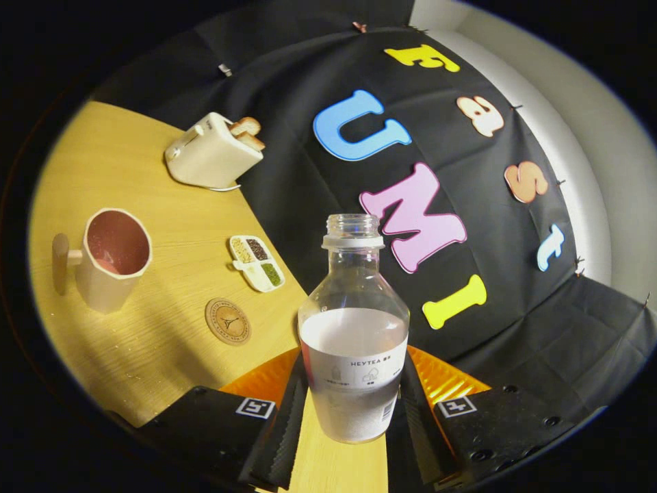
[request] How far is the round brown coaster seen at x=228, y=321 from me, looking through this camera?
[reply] About 31.0 centimetres
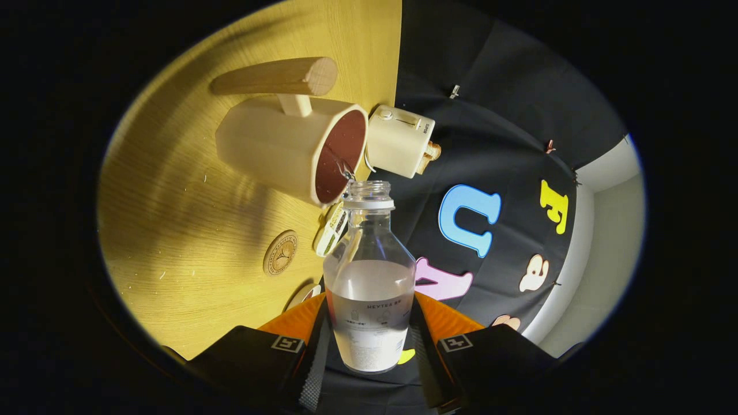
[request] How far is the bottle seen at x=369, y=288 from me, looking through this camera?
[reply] About 9.5 centimetres
